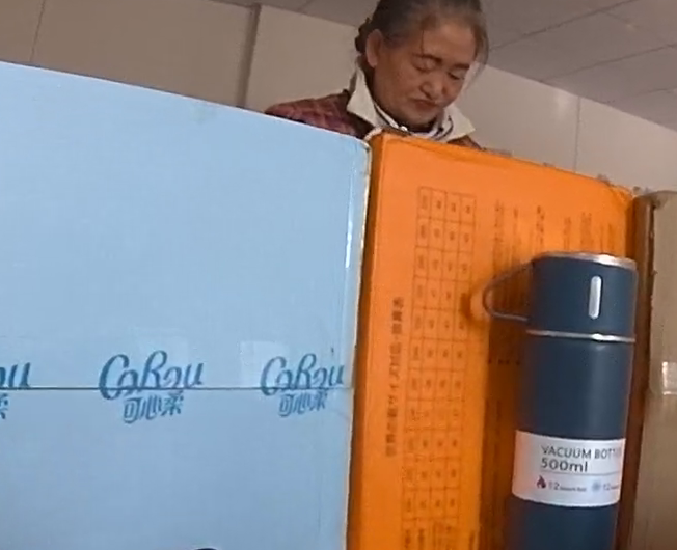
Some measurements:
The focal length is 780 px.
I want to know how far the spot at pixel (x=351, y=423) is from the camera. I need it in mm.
Roughly 433 millimetres from the viewpoint.
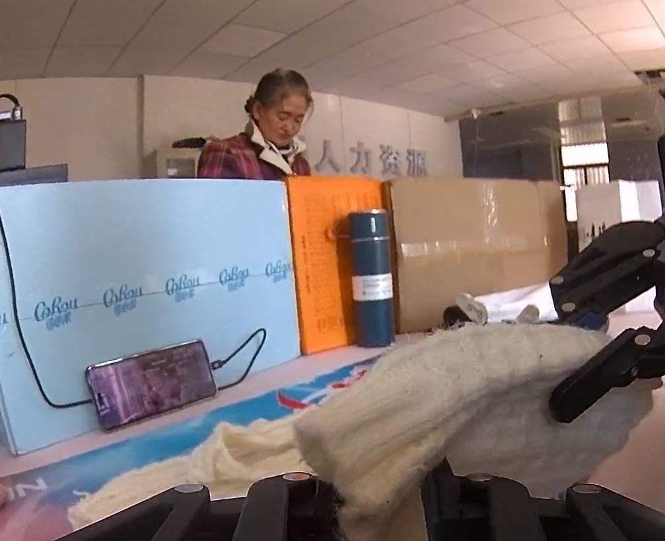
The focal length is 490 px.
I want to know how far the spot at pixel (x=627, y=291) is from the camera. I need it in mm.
Roughly 225 millimetres from the viewpoint.
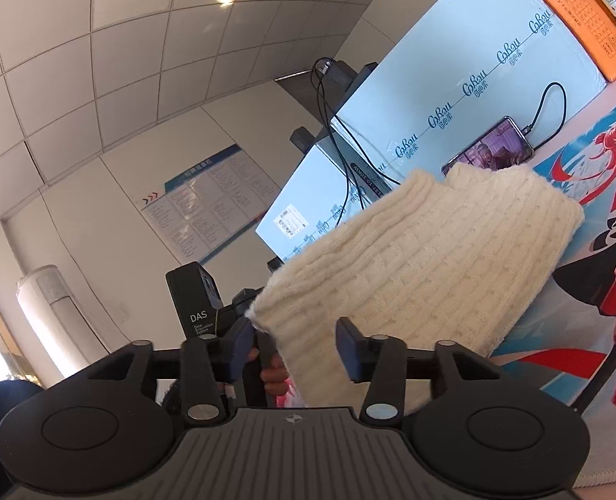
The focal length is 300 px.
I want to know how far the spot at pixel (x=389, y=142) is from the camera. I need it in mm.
Roughly 517 millimetres from the viewpoint.
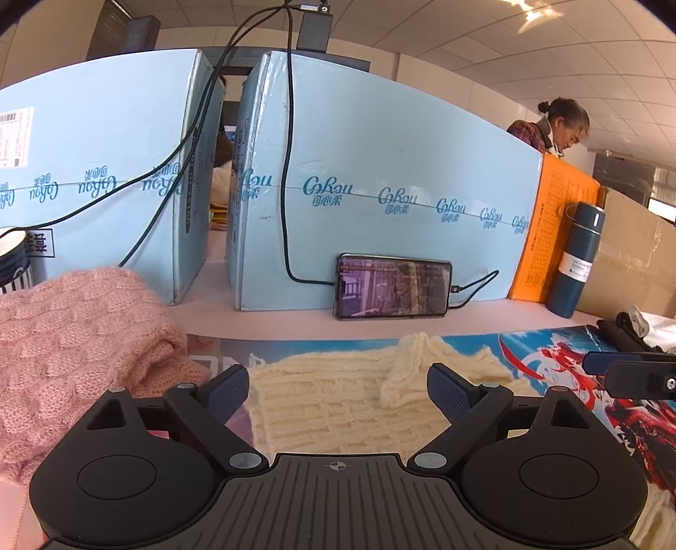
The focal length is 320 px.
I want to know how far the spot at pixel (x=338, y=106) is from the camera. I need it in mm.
Roughly 282 millimetres from the viewpoint.
